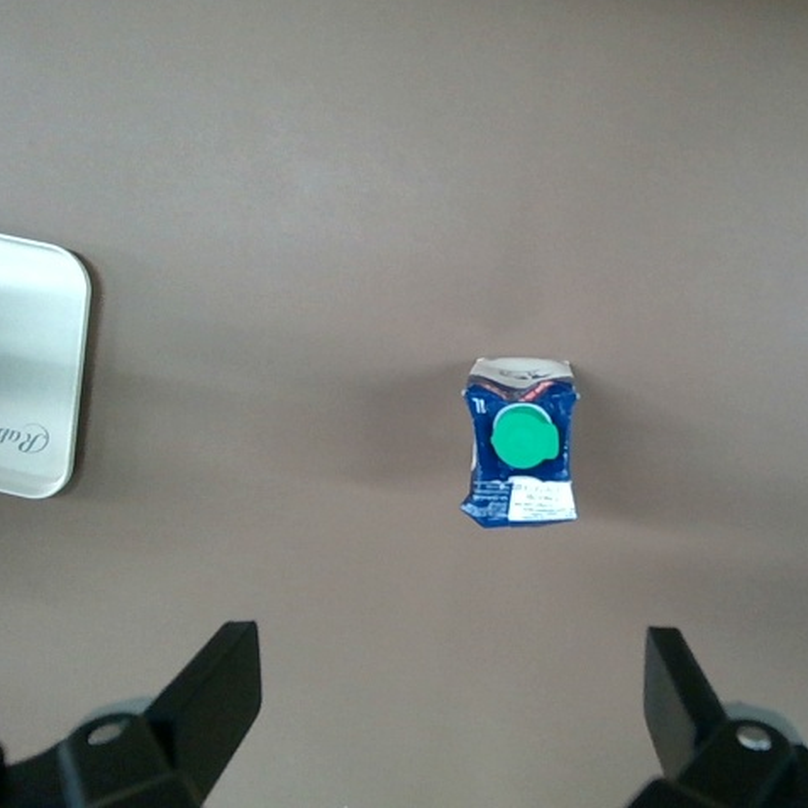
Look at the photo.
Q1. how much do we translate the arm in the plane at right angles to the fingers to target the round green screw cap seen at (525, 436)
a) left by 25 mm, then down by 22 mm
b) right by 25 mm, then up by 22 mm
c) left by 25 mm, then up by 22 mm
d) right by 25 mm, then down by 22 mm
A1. b) right by 25 mm, then up by 22 mm

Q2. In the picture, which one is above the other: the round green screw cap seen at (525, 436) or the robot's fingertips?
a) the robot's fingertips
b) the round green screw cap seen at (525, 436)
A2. b) the round green screw cap seen at (525, 436)

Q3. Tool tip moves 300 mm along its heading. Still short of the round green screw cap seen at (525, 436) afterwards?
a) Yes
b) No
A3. b) No

